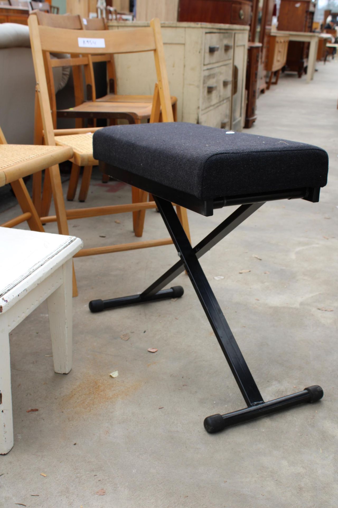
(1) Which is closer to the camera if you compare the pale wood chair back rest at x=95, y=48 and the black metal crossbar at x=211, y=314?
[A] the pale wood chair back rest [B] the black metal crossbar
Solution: B
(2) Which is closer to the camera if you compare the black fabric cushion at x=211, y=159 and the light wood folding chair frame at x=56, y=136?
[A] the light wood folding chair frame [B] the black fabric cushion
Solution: B
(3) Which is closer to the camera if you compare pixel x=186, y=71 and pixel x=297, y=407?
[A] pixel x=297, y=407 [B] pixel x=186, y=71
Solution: A
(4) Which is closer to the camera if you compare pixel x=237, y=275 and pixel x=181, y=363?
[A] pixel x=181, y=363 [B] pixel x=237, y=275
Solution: A
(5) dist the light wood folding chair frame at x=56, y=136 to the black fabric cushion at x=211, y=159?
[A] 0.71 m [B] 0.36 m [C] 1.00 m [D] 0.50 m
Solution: C
